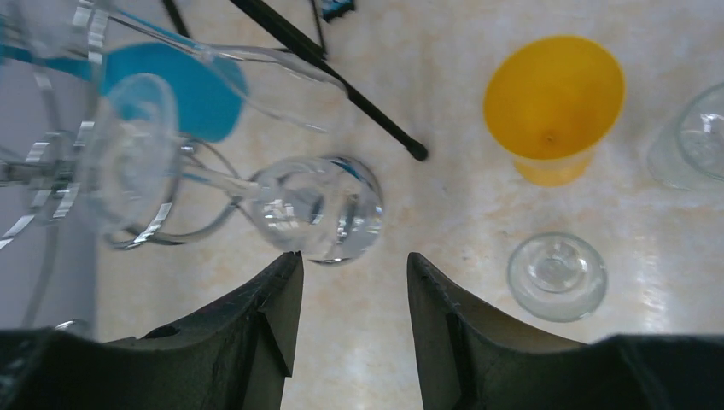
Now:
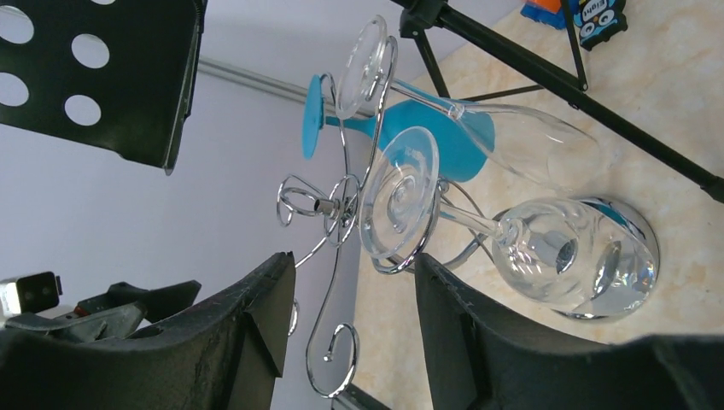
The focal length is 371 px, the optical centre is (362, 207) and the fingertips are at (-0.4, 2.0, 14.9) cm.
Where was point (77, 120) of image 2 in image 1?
out of view
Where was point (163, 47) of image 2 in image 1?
out of view
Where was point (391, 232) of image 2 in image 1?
[124, 200]
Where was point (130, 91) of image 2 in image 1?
out of view
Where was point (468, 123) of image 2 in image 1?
[221, 66]
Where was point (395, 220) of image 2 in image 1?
[127, 186]
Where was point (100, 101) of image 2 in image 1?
out of view
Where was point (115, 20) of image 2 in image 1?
out of view
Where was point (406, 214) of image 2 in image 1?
[141, 178]
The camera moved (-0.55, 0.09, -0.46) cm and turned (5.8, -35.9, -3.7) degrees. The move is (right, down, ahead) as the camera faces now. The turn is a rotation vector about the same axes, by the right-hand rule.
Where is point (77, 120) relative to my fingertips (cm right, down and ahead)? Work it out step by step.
Same point in image 1: out of view, so can't triangulate
Estimated depth ≈ 26.8 cm
Right of the camera ≈ -21.0 cm
Down from the camera ≈ -6.4 cm
Offset = (right, down, depth) - fingertips = (-21.0, -6.4, 26.8) - (-0.4, 2.0, 14.9) = (-20.6, -8.4, 11.9) cm
Between the fingers? no
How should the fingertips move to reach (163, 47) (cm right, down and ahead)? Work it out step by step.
Same point in image 1: out of view, so can't triangulate
Estimated depth ≈ 25.8 cm
Right of the camera ≈ -14.0 cm
Down from the camera ≈ -11.3 cm
Offset = (right, down, depth) - fingertips = (-14.0, -11.3, 25.8) - (-0.4, 2.0, 14.9) = (-13.6, -13.3, 10.9) cm
Between the fingers? no
